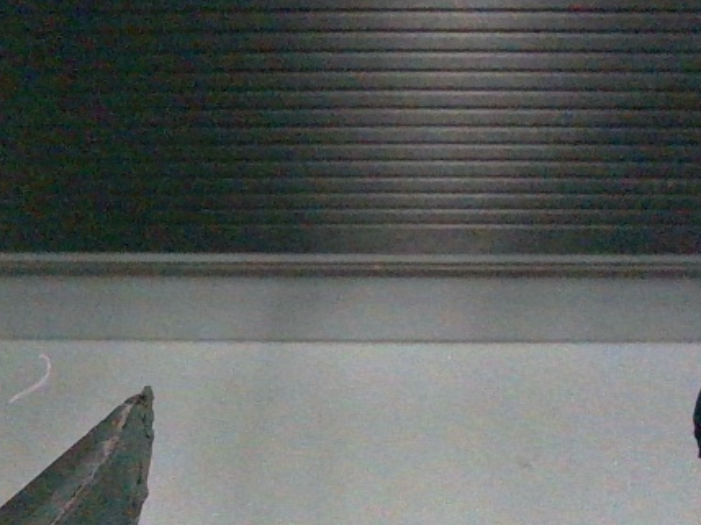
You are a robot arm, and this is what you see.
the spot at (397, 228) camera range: 87 centimeters
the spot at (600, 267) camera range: 93 centimeters
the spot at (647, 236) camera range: 88 centimeters
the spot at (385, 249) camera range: 91 centimeters
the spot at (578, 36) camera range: 75 centimeters
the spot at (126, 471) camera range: 9 centimeters
